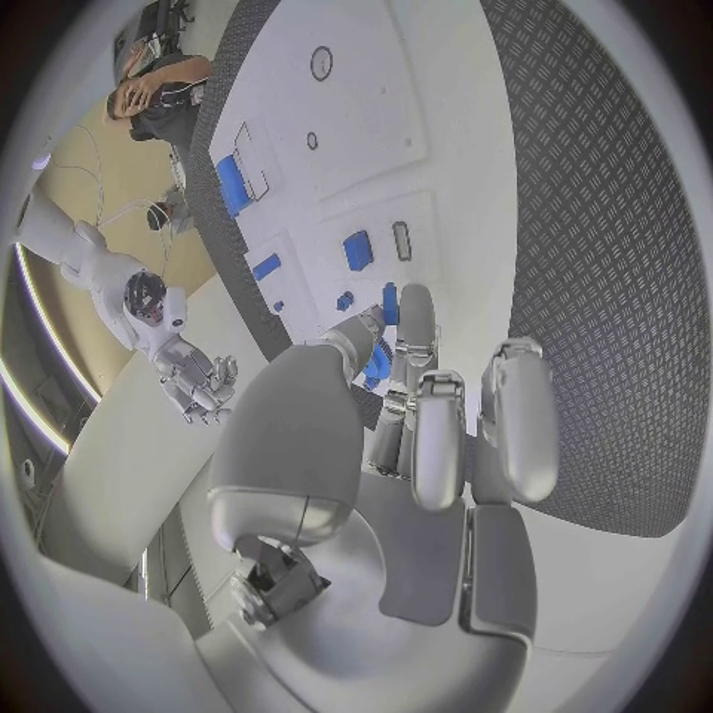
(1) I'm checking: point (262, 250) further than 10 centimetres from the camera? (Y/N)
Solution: Y
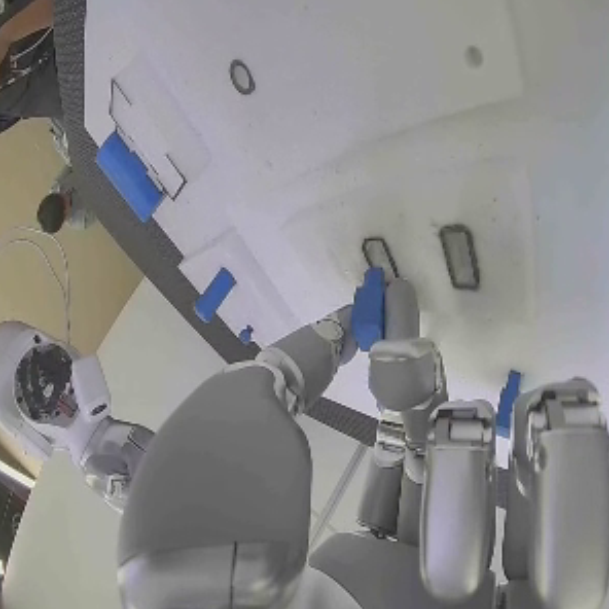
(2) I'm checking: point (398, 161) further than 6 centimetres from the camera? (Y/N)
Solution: Y
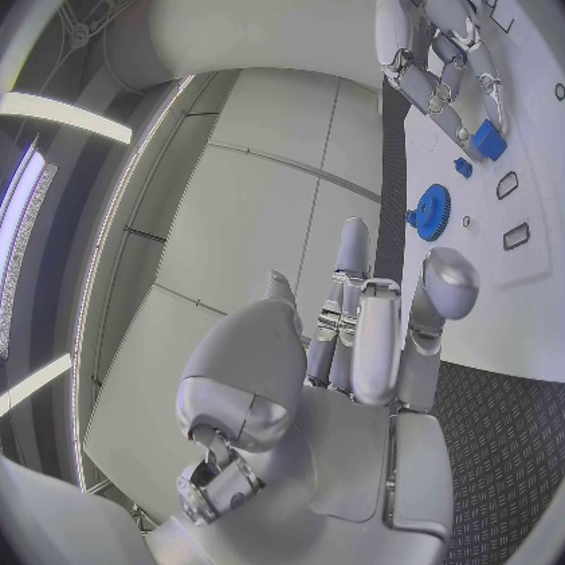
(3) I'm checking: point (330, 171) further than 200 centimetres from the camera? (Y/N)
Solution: N
